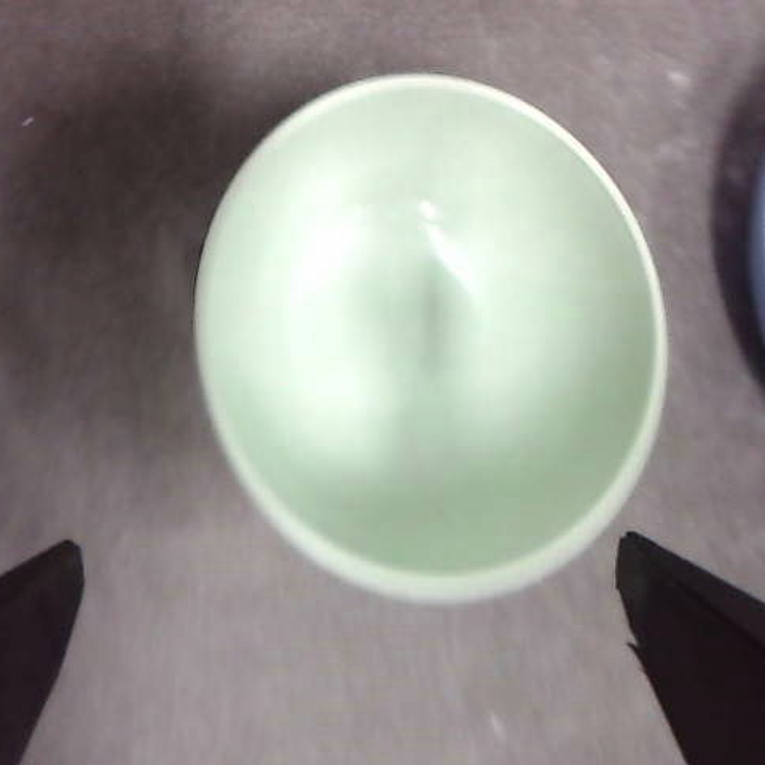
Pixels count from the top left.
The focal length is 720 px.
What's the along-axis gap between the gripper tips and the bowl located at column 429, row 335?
~0.136 meters
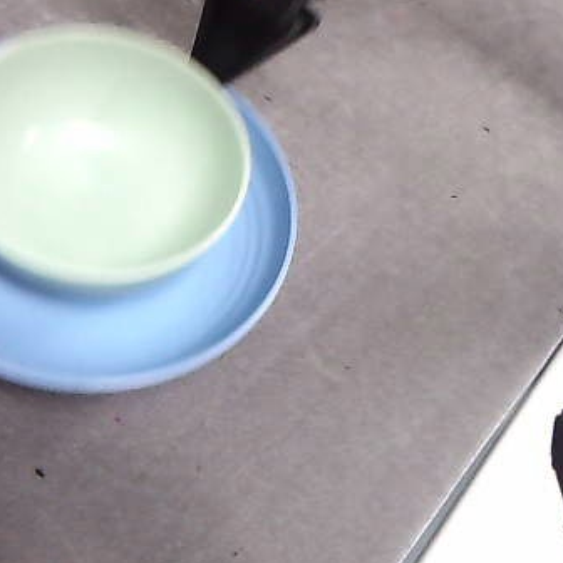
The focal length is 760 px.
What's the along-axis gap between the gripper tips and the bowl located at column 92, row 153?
~0.332 meters
